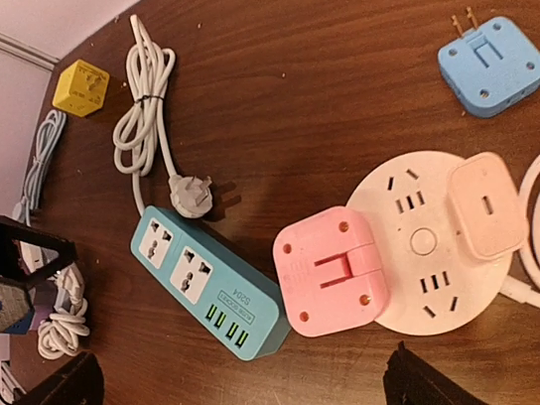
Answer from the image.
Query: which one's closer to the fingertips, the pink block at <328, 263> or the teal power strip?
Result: pink block
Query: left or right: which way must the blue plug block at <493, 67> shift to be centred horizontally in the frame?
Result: left
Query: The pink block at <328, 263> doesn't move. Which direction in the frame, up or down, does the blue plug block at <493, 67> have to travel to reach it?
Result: down
